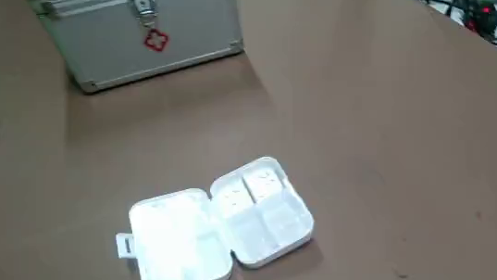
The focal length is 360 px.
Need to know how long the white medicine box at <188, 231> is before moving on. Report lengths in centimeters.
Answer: 15.3 cm
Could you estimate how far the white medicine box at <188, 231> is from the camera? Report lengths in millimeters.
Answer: 334 mm
